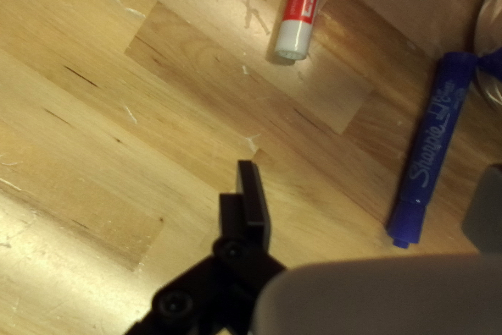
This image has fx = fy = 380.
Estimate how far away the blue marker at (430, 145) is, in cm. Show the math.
True size ≈ 12.1 cm
Endpoints: (397, 246), (462, 52)
Apparent size = √((462 − 397)² + (246 − 52)²) = 205 px
Depth = focal length × true size ÷ apparent size = 380 × 12.1 ÷ 205 = 22.4 cm
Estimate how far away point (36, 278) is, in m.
0.224
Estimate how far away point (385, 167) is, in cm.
23.8
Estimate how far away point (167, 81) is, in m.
0.216
